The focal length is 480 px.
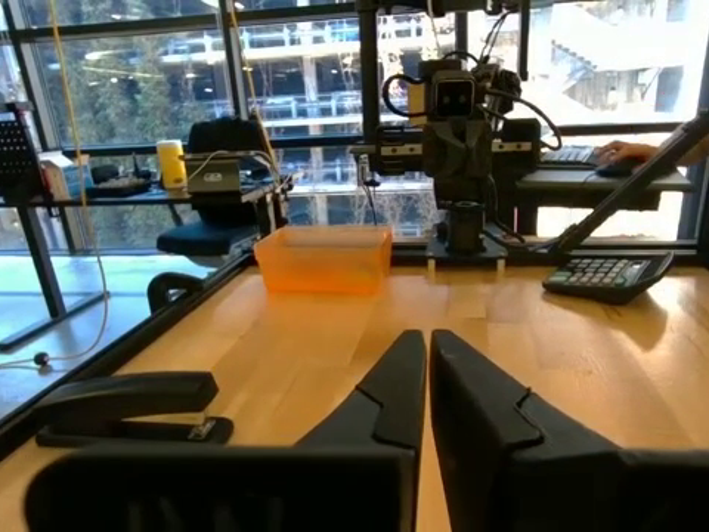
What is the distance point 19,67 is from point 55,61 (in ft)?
0.957

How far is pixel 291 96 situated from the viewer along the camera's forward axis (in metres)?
3.290

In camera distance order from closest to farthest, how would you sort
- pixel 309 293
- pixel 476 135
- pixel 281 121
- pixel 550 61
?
pixel 476 135 → pixel 309 293 → pixel 550 61 → pixel 281 121

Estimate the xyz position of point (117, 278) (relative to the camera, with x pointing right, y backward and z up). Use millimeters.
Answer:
(-1712, -3572, -92)

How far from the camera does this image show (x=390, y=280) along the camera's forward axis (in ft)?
2.342

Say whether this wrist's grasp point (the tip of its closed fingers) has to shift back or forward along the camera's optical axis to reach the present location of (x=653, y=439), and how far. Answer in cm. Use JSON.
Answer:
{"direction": "forward", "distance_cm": 23.1}

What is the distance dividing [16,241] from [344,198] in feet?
9.143

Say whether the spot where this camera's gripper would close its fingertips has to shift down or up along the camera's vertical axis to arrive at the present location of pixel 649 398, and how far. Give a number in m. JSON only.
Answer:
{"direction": "down", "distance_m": 0.092}

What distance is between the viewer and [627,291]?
554 mm

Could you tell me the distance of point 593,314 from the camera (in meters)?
0.549

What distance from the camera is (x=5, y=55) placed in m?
3.695

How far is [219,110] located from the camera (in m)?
3.433

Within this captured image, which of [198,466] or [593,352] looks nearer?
[198,466]

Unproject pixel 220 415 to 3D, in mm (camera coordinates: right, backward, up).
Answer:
(-114, -418, -129)

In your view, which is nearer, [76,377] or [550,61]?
[76,377]

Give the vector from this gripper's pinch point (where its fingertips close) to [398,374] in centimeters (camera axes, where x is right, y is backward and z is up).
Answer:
(-1.0, 2.9, 0.2)

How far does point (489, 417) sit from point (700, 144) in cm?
80.8

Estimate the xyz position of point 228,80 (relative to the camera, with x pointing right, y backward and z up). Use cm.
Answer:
(-86.2, -335.6, 127.6)

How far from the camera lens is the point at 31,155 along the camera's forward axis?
227.0 cm

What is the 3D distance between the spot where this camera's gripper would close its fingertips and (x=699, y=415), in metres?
0.371

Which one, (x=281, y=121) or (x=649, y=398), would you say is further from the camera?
(x=281, y=121)

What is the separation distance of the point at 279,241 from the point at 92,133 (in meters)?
3.553

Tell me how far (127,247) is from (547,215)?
3.493 meters

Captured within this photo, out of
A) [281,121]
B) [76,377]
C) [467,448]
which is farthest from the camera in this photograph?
[281,121]

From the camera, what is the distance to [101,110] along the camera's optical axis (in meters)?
3.600

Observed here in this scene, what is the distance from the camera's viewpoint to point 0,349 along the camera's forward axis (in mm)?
2675

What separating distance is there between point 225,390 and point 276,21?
3236 mm
